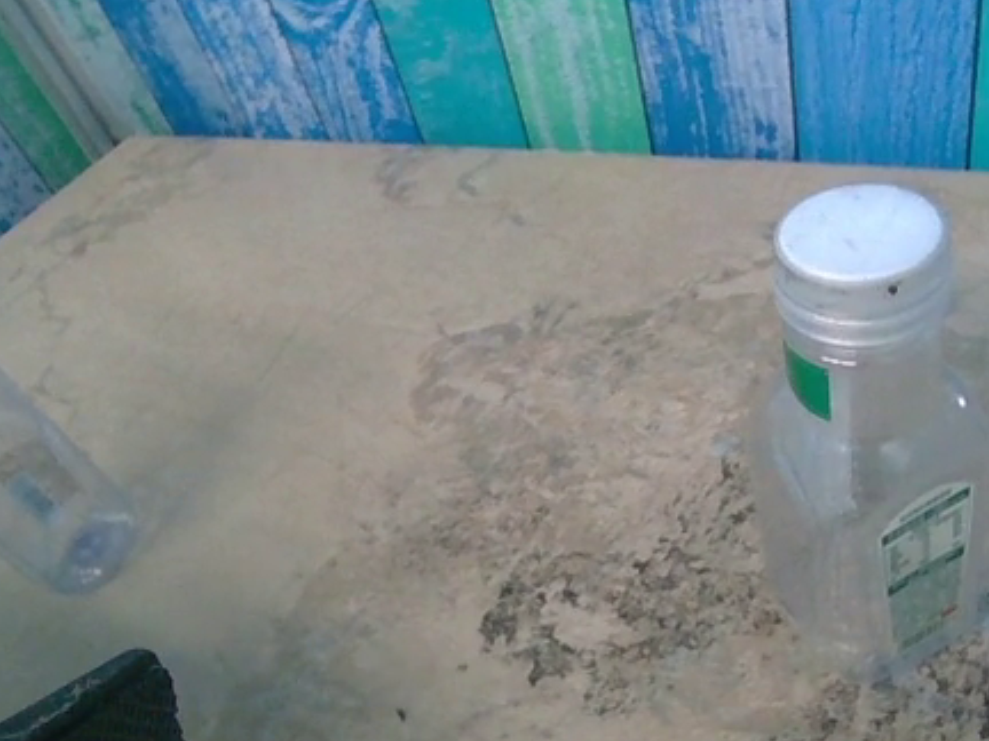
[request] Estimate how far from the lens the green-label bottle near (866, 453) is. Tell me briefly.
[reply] Estimated at 0.230 meters.
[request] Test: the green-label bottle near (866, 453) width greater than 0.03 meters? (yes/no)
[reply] yes
